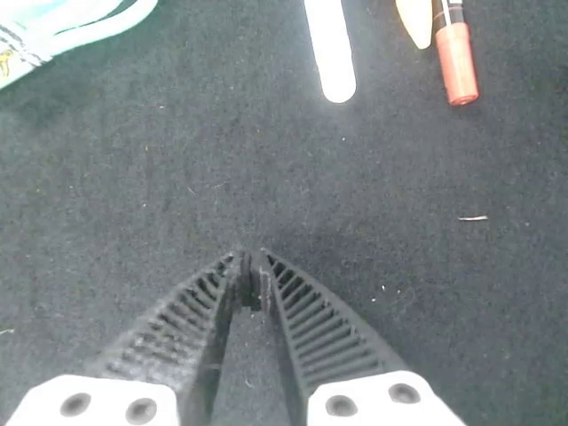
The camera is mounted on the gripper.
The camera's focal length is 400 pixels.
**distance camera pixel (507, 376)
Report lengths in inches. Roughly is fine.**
5 in

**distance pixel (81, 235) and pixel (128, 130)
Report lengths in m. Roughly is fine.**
0.04 m

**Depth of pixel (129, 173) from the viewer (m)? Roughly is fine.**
0.15 m

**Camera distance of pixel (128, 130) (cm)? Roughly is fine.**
15 cm

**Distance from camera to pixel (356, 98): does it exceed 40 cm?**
no

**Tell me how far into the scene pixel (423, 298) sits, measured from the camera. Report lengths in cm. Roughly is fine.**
14 cm

